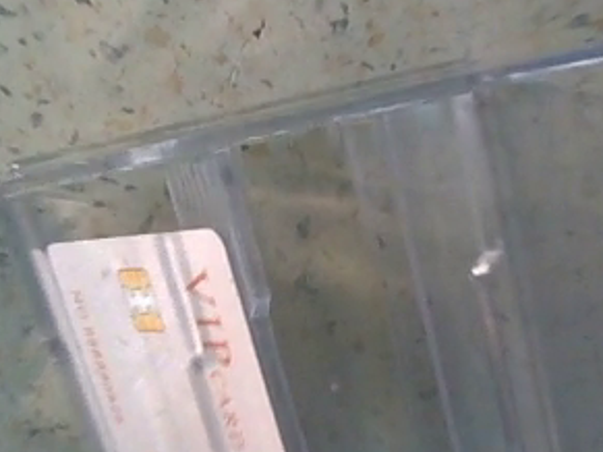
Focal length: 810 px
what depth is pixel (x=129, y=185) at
about 16.7 centimeters
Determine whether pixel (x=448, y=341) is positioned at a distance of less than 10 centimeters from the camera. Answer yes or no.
no
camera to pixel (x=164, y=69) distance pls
about 16.3 centimeters
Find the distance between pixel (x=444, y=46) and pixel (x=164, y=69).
about 5.4 centimeters
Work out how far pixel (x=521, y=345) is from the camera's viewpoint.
about 16.7 centimeters
